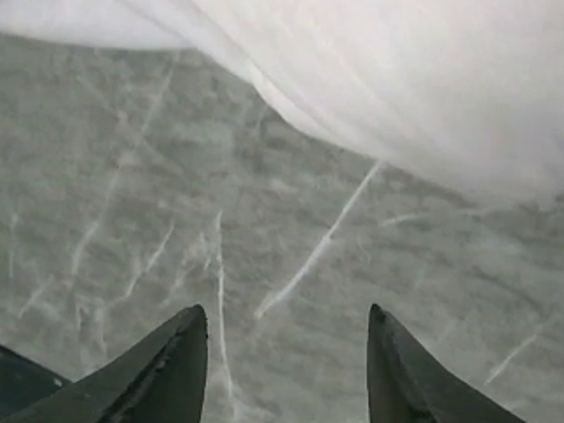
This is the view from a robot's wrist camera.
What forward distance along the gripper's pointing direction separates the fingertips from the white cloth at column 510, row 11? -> about 2.0 cm
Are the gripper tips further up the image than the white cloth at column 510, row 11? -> no
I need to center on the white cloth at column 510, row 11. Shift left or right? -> right
